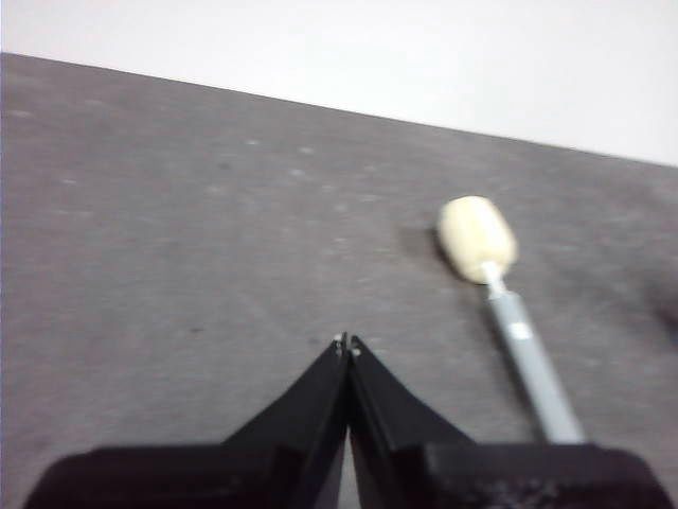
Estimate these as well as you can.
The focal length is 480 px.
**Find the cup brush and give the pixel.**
(498, 293)

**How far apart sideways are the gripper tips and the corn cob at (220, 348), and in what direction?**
Corn cob not found

